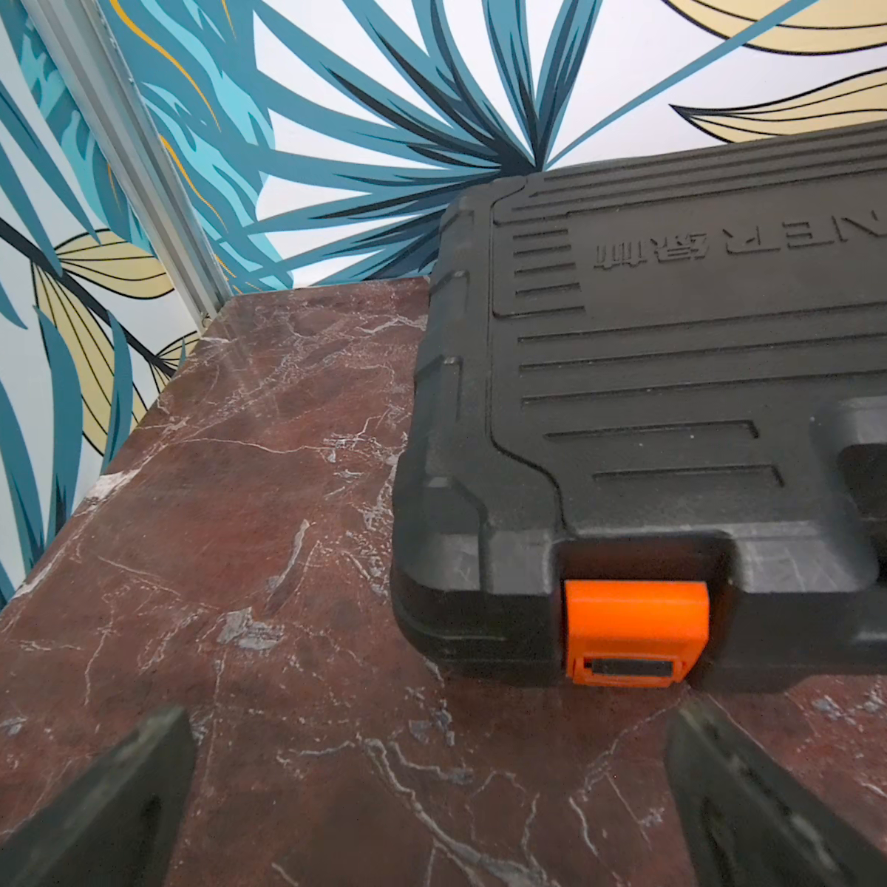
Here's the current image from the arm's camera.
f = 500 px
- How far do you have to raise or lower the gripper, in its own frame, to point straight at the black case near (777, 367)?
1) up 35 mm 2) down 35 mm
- 1
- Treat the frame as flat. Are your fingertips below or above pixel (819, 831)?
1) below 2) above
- 2
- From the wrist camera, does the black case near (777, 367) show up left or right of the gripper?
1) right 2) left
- 1
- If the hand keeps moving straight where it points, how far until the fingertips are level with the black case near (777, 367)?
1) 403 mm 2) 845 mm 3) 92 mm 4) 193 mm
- 3
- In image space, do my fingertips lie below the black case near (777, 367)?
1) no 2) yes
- 2
